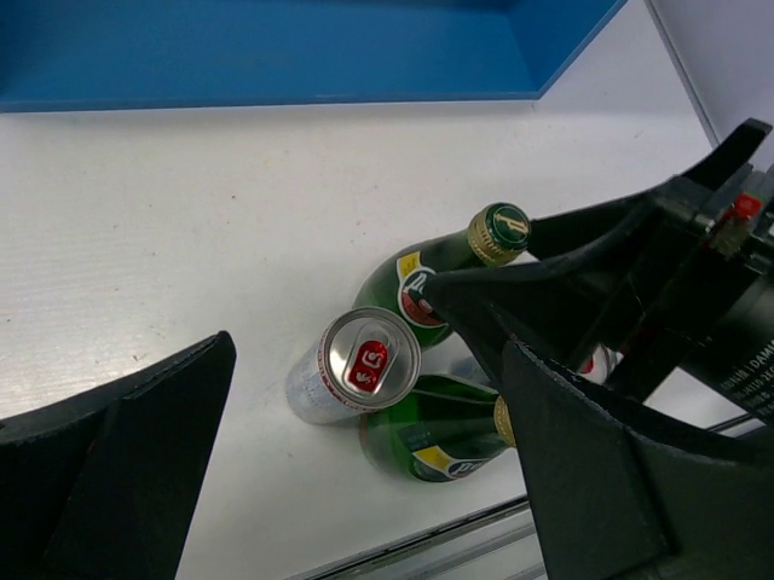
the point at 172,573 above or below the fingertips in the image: Below
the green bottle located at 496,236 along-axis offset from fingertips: 3.2 inches
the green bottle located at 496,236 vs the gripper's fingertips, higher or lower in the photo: Higher
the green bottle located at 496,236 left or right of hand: Right
